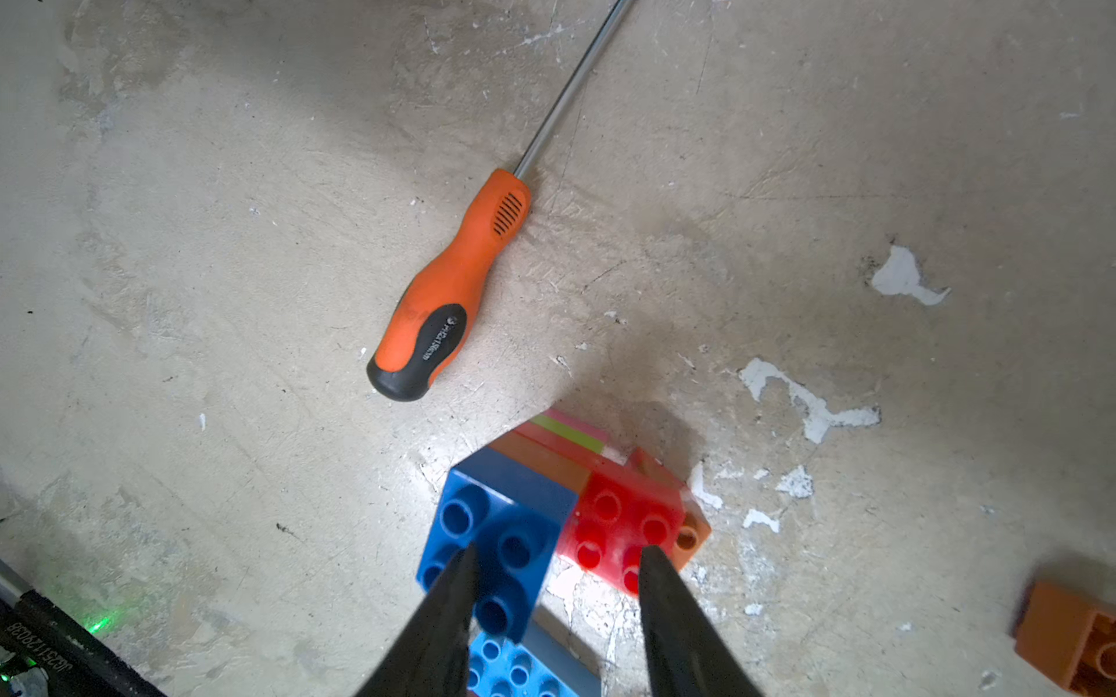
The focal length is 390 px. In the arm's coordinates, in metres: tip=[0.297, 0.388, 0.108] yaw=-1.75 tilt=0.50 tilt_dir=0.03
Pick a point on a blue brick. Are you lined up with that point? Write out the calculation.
Blue brick: at (501, 524)
Where the gripper would land: (558, 570)
Offset right in the picture ≈ -0.014 m
Offset up in the picture ≈ 0.010 m
Picture right, in the arm's axes = (cos(yaw), sin(yaw)) = (cos(-1.75), sin(-1.75)) = (-0.178, -0.984)
Picture up, in the arm's axes = (-sin(yaw), cos(yaw)) = (0.984, -0.178)
Move = offset right × picture right + offset up × picture up = -0.014 × (-0.178, -0.984) + 0.010 × (0.984, -0.178) = (0.012, 0.012) m
Goal = tip + move = (0.297, 0.388) + (0.012, 0.012) = (0.309, 0.400) m
Length of the move = √(0.012² + 0.012²) = 0.017 m
Lined up (within 0.02 m)? 0.017 < 0.02, so yes
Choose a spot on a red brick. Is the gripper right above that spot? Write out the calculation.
Red brick: at (623, 524)
Where the gripper would land: (558, 570)
Offset right in the picture ≈ 0.017 m
Offset up in the picture ≈ -0.003 m
Picture right, in the arm's axes = (cos(yaw), sin(yaw)) = (cos(-1.75), sin(-1.75)) = (-0.178, -0.984)
Picture up, in the arm's axes = (-sin(yaw), cos(yaw)) = (0.984, -0.178)
Move = offset right × picture right + offset up × picture up = 0.017 × (-0.178, -0.984) + (-0.003) × (0.984, -0.178) = (-0.006, -0.016) m
Goal = tip + move = (0.297, 0.388) + (-0.006, -0.016) = (0.291, 0.372) m
Length of the move = √((-0.006)² + (-0.016)²) = 0.017 m
Lined up (within 0.02 m)? 0.017 < 0.02, so yes
